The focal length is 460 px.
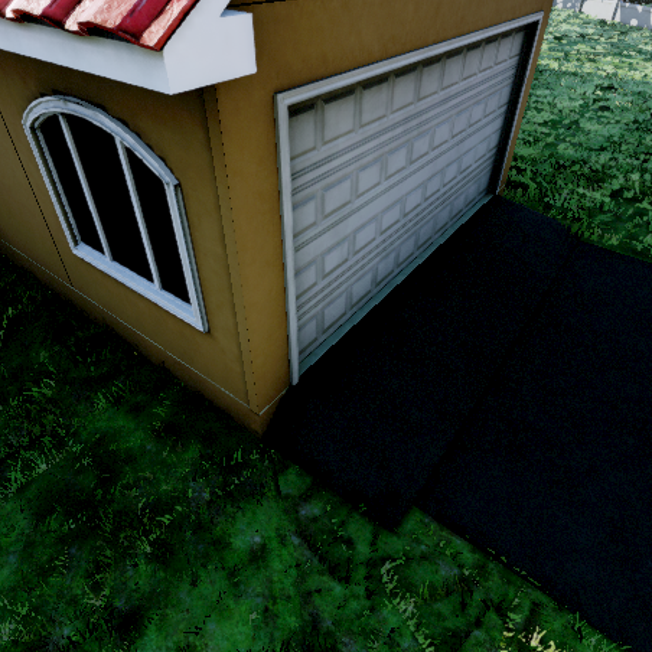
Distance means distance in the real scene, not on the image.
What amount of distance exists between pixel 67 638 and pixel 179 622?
0.69 meters

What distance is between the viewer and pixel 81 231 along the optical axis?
4.48m

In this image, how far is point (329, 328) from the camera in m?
4.76

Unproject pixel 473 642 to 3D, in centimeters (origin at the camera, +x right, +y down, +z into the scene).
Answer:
(100, 212, 324)

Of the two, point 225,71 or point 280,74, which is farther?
point 280,74

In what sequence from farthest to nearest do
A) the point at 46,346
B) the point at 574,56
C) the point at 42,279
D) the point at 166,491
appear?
the point at 574,56 > the point at 42,279 > the point at 46,346 > the point at 166,491

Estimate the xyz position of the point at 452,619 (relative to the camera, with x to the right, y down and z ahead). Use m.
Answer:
(0.88, 2.03, 3.34)

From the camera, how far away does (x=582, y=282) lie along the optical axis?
20.7ft

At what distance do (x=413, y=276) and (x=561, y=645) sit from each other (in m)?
3.72

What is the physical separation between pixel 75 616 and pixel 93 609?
123 millimetres

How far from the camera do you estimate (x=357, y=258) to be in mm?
4623

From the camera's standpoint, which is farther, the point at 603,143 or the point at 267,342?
the point at 603,143

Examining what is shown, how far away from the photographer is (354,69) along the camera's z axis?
10.2 ft

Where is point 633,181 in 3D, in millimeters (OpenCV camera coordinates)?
(5726, -2721, 8379)

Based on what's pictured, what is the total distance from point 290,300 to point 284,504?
169 cm

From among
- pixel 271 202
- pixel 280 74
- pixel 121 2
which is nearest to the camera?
pixel 121 2

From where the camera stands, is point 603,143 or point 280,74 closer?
point 280,74

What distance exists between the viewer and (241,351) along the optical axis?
3683mm

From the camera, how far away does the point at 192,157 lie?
275 centimetres

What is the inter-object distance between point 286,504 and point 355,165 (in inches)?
114

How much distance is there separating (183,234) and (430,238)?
3.81m

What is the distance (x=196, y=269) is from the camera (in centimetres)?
343

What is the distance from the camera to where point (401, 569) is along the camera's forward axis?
3.57 m
